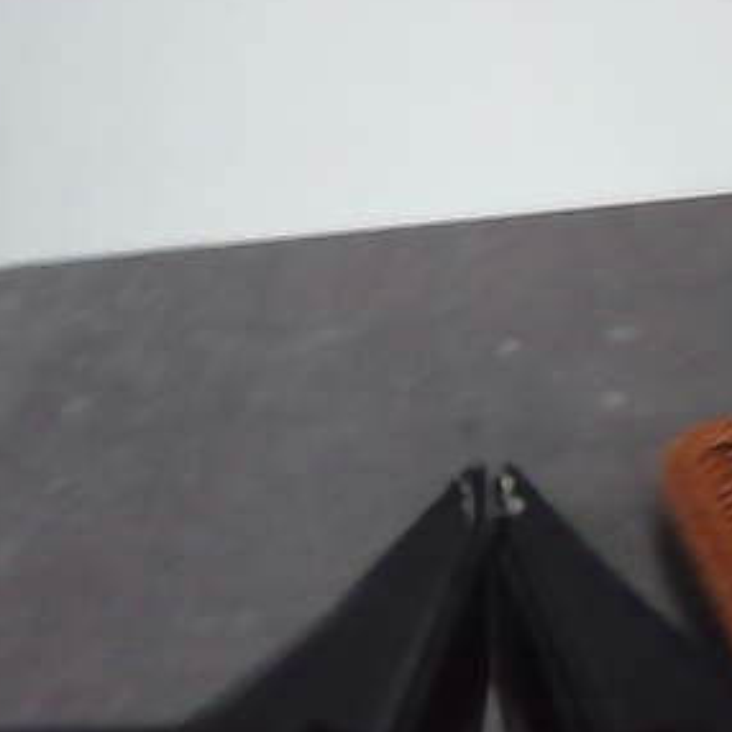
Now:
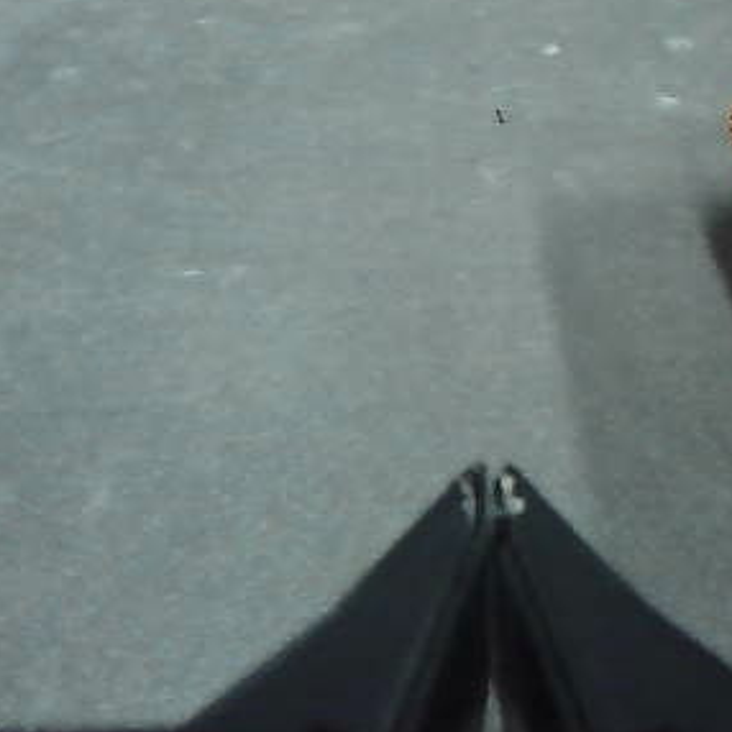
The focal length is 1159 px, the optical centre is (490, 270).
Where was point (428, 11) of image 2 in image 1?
[398, 310]
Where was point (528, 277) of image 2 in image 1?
hidden
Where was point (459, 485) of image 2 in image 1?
on the gripper
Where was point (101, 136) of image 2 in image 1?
[113, 476]
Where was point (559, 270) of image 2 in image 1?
hidden
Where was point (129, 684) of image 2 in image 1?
out of view
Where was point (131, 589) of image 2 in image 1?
out of view
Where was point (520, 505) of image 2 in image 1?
on the gripper
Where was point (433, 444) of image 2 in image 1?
out of view
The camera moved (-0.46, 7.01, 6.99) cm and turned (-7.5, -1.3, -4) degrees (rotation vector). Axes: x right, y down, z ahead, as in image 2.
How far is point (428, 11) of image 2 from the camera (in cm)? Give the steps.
Match in image 1: (398, 310)
Lens distortion: small
Without the rotation = (398, 310) rotated by (7.5, 1.3, 4) degrees = (427, 152)
Parallax in y = 152 − 11 = 141 px
Pixels from centre = 152 − 270 = -118 px
Depth = (focal length × move down − pixels from centre × move ahead) ÷ parallax = (1159 × 7.01 − (-118) × 6.99) ÷ 141 = (8124.59 − (-824.82)) ÷ 141 = 8949.41 ÷ 141 = 63.5 cm
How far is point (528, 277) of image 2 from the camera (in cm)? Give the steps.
Match in image 1: hidden, so can't triangulate
Depth ≈ 39.9 cm
